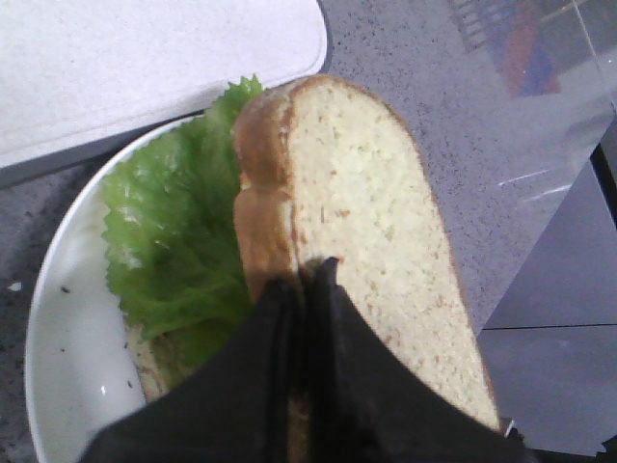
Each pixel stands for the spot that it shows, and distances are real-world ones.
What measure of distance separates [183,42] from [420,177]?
0.116m

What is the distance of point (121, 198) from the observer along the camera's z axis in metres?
0.154

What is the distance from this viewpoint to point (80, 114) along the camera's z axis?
0.168 meters

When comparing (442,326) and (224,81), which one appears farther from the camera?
(224,81)

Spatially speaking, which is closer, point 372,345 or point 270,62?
point 372,345

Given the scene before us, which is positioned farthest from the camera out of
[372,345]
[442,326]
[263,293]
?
[442,326]

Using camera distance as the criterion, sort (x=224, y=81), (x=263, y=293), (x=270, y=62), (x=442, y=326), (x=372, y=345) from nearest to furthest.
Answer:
(x=372, y=345)
(x=263, y=293)
(x=442, y=326)
(x=224, y=81)
(x=270, y=62)

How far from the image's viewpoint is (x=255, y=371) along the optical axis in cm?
7.6

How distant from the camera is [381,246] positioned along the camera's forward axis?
0.152 m

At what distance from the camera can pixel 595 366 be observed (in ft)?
3.112

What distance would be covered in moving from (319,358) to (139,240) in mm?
82

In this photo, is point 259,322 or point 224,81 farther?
point 224,81

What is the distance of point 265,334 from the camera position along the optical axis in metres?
0.091

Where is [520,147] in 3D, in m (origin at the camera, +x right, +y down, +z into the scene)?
(0.205, -0.061, 0.462)

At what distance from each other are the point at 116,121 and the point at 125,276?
0.063 m

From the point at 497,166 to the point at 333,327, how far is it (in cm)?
36.6

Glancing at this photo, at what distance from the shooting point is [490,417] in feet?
0.608

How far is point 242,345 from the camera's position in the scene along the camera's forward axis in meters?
0.087

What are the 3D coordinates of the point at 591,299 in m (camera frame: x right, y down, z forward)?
(0.545, 0.172, 0.921)

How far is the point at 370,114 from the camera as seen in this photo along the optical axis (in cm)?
16.1

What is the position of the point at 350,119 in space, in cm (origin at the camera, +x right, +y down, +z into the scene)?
(1.3, -2.9, 15.1)

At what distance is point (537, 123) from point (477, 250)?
0.224 metres

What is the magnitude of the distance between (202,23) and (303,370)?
0.551 ft
